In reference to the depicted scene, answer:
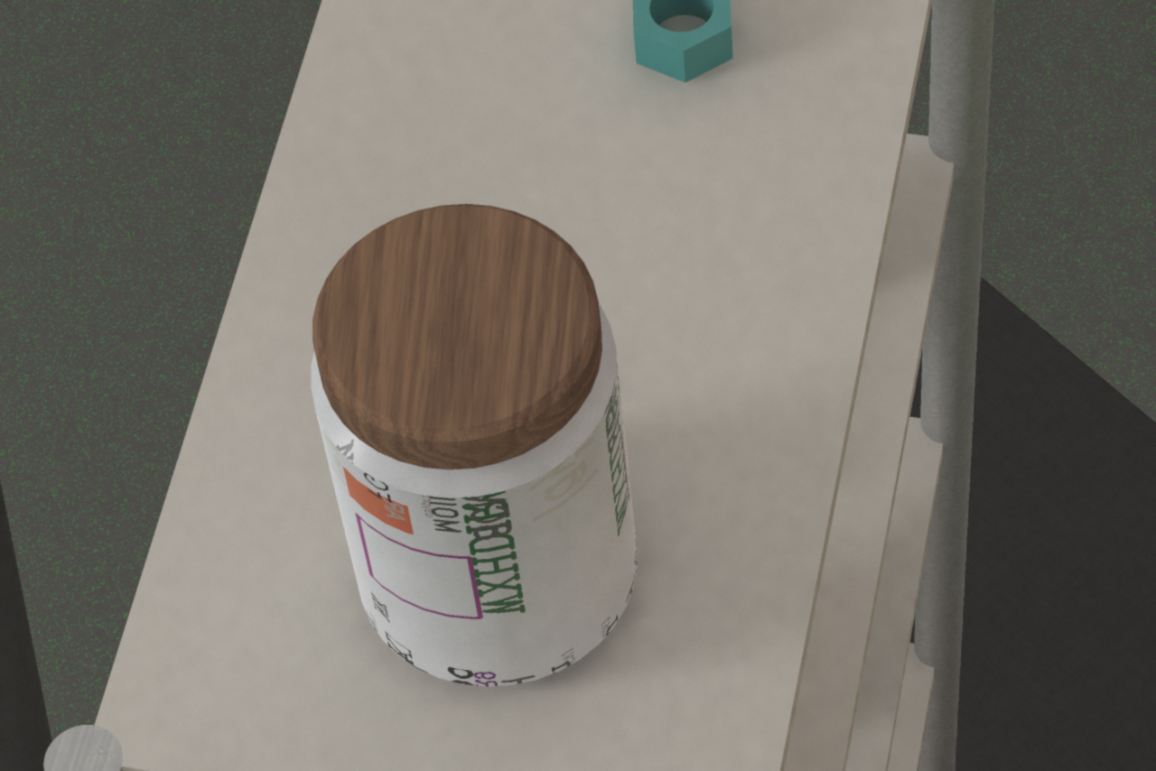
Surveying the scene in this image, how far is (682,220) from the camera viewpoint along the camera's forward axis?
0.885m

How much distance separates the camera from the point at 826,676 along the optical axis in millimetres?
998

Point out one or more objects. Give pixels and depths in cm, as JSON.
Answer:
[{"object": "nut", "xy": [685, 46], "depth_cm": 89.9}]

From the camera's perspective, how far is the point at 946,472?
125.2 cm

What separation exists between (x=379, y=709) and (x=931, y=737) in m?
0.644

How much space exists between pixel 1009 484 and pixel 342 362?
926 mm

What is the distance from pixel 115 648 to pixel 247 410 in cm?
172.7

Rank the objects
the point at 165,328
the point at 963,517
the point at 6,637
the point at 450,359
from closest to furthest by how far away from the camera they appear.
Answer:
1. the point at 450,359
2. the point at 6,637
3. the point at 963,517
4. the point at 165,328

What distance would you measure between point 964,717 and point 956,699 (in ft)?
0.505

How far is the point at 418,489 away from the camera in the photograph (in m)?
0.738

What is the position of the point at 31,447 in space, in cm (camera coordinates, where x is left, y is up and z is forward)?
(42.1, -4.8, 266.2)

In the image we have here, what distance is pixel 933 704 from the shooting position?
4.596 ft

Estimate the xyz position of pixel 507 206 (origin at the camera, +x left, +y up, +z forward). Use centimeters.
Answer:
(1.8, 4.6, 89.1)

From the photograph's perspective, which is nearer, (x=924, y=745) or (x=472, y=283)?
(x=472, y=283)

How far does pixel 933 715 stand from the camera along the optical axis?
140.8 cm

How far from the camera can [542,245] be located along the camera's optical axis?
0.747m

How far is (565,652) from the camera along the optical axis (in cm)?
80.4

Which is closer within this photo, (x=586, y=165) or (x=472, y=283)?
(x=472, y=283)
